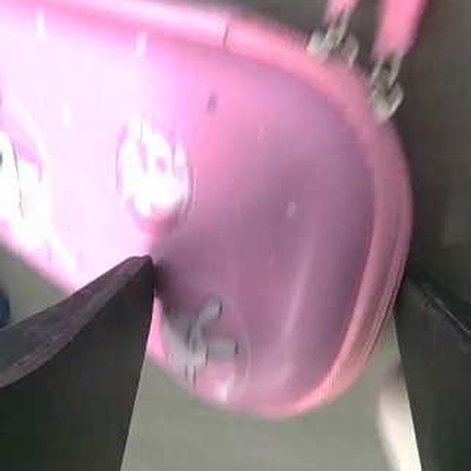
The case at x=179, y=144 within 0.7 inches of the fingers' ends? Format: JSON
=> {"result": false}
